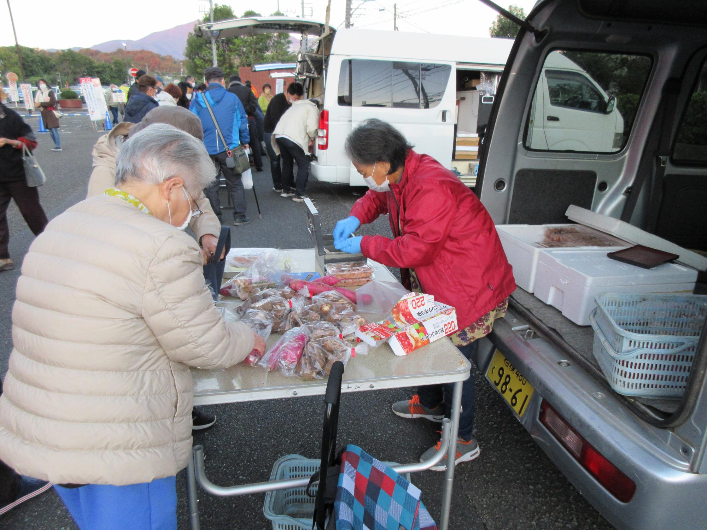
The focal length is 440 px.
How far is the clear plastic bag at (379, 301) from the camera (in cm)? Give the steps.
Endpoints: (355, 292), (409, 292)
True size ≈ 26.2 cm
Size in the image = 409 - 355 = 54 px
Depth = focal length × true size / size in the image = 440 × 26.2 / 54 = 213.5 cm
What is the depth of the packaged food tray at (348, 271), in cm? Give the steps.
Endpoints: (325, 272), (372, 269)
True size ≈ 24.7 cm
Size in the image = √((372 - 325)² + (272 - 269)²) = 47 px
Depth = focal length × true size / size in the image = 440 × 24.7 / 47 = 231.2 cm
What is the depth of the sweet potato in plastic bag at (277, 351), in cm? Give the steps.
Endpoints: (293, 328), (274, 369)
True size ≈ 16.2 cm
Size in the image = √((293 - 274)² + (369 - 328)²) = 45 px
Depth = focal length × true size / size in the image = 440 × 16.2 / 45 = 158.4 cm
